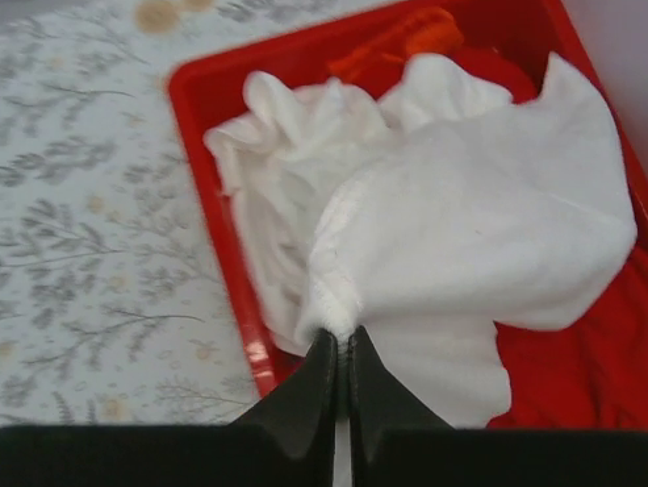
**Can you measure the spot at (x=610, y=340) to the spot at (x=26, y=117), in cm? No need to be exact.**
48 cm or so.

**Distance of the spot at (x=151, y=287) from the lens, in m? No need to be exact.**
Roughly 0.41 m.

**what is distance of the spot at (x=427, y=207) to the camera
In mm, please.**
It's roughly 175 mm from the lens.

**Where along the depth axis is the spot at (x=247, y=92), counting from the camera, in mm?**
Around 360 mm.

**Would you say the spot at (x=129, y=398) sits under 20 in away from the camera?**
yes

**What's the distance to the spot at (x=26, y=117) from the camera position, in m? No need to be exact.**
0.45 m.

